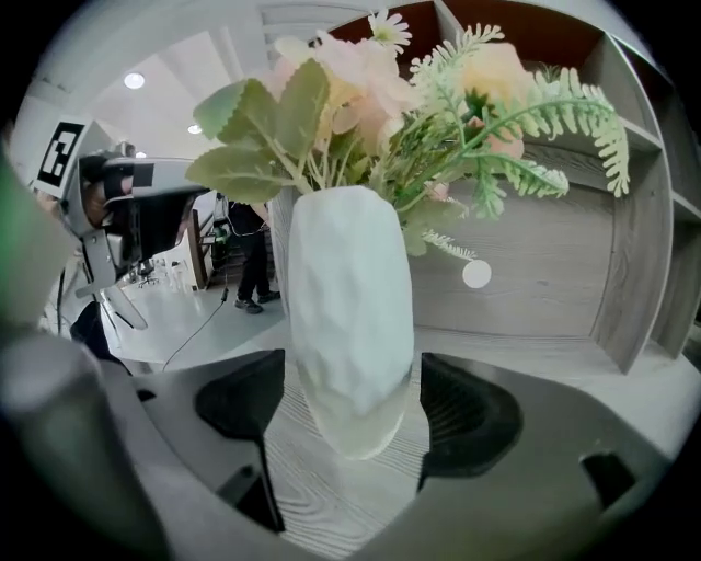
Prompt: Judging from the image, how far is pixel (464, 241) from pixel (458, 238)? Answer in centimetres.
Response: 1.3 centimetres or so.

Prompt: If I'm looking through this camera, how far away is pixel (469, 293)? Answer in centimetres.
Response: That's 25.8 centimetres.

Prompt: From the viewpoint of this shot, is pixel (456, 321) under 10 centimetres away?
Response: no

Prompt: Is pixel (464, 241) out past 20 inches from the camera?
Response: no

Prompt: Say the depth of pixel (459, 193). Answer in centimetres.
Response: It's roughly 22.4 centimetres from the lens.

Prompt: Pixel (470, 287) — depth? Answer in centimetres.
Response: It's roughly 25.5 centimetres from the lens.

